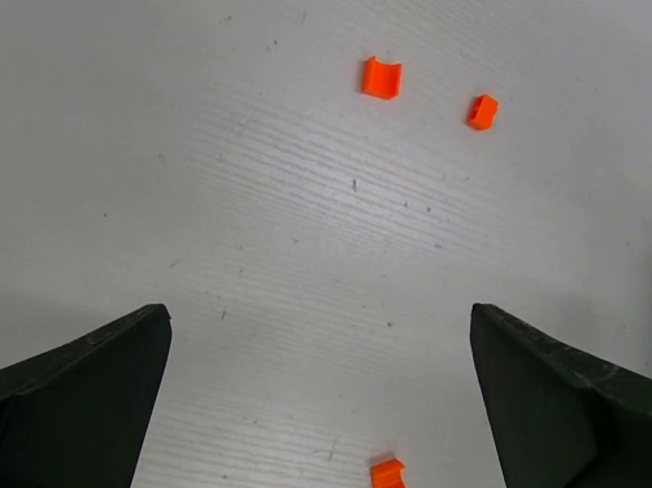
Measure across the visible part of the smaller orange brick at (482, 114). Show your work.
Real size ≈ 1.8 cm
Opposite edges: (477, 129), (489, 96)
Apparent size = sqrt((489 - 477)^2 + (129 - 96)^2) = 35 px
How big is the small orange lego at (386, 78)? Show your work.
Real size ≈ 1.9 cm
Opposite edges: (363, 75), (400, 80)
Apparent size = sqrt((400 - 363)^2 + (80 - 75)^2) = 37 px
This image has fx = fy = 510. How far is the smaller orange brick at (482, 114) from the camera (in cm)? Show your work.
Depth = focal length * real size / apparent size = 510 * 1.8 / 35 = 26.2 cm
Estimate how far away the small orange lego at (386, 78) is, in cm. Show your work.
Depth = focal length * real size / apparent size = 510 * 1.9 / 37 = 26.2 cm
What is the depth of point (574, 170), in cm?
30.0
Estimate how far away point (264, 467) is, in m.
0.242
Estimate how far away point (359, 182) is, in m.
0.249
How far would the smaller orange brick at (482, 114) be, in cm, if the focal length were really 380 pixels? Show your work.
Depth = focal length * real size / apparent size = 380 * 1.8 / 35 = 19.5 cm
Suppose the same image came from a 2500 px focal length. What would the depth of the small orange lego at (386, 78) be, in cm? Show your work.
Depth = focal length * real size / apparent size = 2500 * 1.9 / 37 = 128.4 cm
